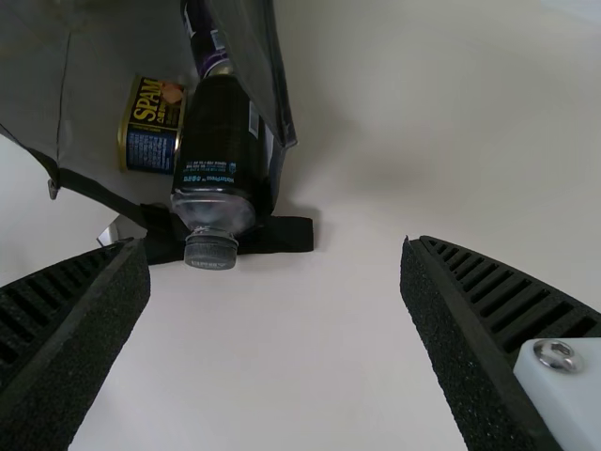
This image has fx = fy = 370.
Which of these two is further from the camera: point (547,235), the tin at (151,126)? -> the tin at (151,126)
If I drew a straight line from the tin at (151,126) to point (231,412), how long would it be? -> 24.4 centimetres
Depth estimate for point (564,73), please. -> 29.9 centimetres
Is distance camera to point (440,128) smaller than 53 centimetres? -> yes
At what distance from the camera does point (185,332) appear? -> 32.0 centimetres
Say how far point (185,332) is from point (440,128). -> 28.1 centimetres
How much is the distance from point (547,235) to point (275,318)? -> 21.4 centimetres
